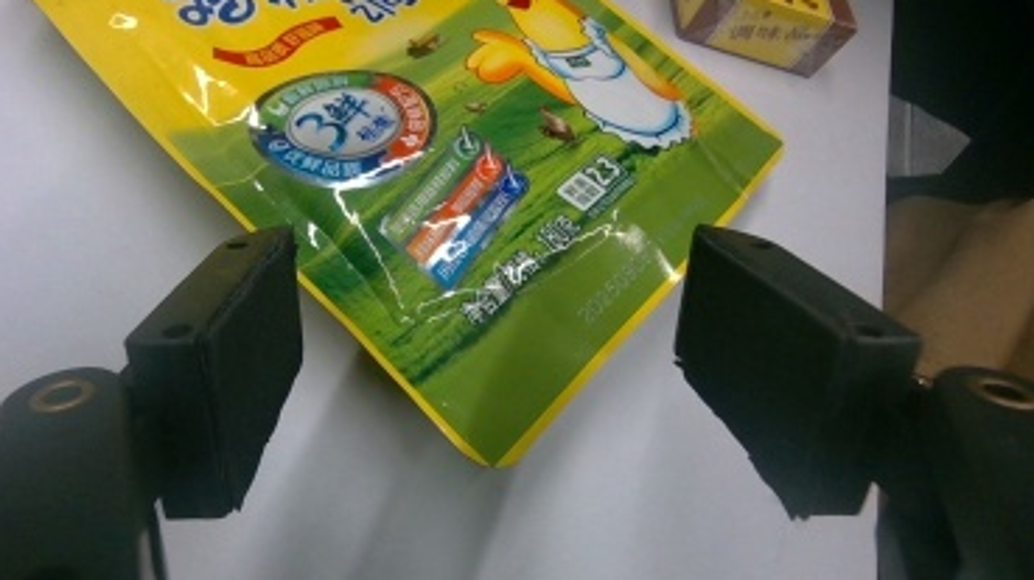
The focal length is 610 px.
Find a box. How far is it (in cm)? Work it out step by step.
Location: (763, 7)
Endpoints: (676, 16), (850, 16)
Apparent span = 850 - 676 = 174 px
Actual span: about 6.0 cm
Distance from the camera = focal length * actual span / apparent span = 610 * 6.0 / 174 = 21.0 cm
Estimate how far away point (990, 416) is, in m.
0.065
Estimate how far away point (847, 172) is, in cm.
21.4
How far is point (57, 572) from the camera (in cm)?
4.8
